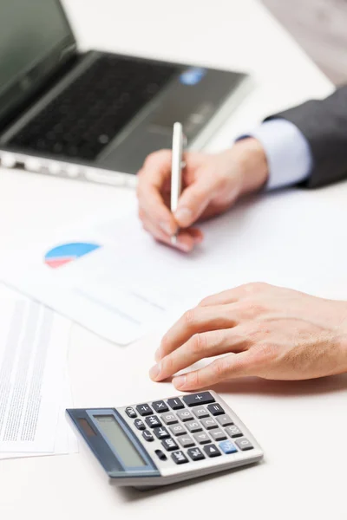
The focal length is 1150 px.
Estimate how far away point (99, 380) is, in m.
0.90
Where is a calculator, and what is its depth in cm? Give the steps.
Pixel: (166, 439)
Edge pixels: (84, 439), (254, 439)
Size in pixels = 254 − 84 = 170 px
Actual size ≈ 12.3 cm
Distance from the camera = focal length × actual size / size in pixels = 1150 × 12.3 / 170 = 83.2 cm
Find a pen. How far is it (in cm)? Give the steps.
Pixel: (176, 170)
Edge pixels: (173, 244), (179, 123)
Size in pixels = √((179 − 173)² + (244 − 123)²) = 121 px
Actual size ≈ 11.6 cm
Distance from the camera = focal length × actual size / size in pixels = 1150 × 11.6 / 121 = 110.2 cm
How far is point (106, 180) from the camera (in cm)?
115.0
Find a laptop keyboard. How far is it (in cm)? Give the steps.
Pixel: (94, 108)
Edge pixels: (23, 148), (169, 65)
Size in pixels = √((169 − 23)² + (148 − 65)²) = 168 px
Actual size ≈ 18.2 cm
Distance from the camera = focal length × actual size / size in pixels = 1150 × 18.2 / 168 = 124.6 cm
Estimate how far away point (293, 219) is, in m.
1.09
